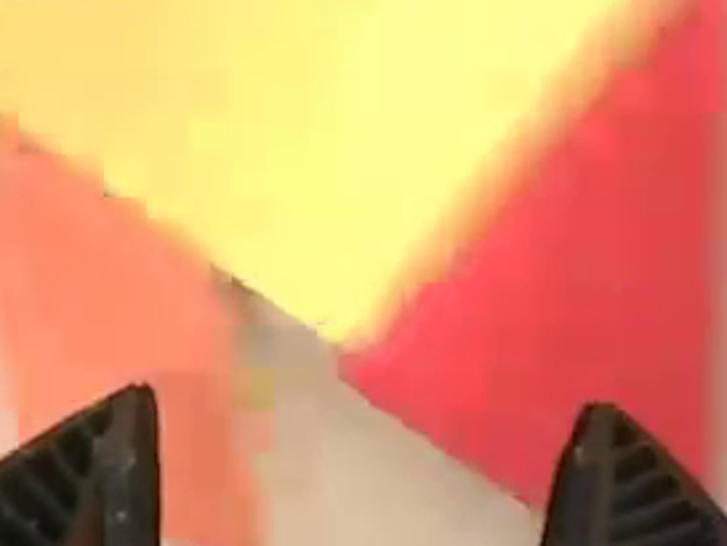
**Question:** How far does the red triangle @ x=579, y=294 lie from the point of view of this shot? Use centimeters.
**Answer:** 15.8

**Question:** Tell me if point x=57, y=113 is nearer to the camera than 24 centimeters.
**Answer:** Yes

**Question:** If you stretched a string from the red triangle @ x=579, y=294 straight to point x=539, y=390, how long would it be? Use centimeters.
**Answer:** 1.4

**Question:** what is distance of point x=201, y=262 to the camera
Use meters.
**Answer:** 0.147

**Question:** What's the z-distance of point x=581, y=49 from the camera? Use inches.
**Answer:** 5.8

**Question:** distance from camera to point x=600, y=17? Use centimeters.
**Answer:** 14.6

